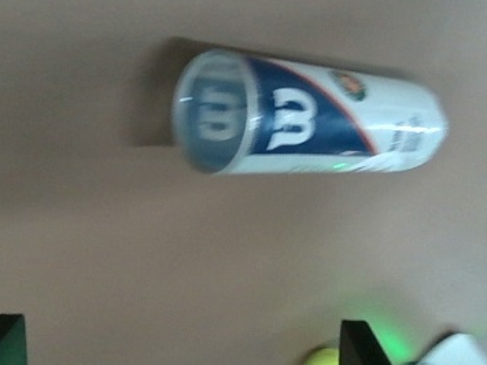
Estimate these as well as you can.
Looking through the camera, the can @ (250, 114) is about 30.3 centimetres away.
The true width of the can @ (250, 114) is 7.1 centimetres.
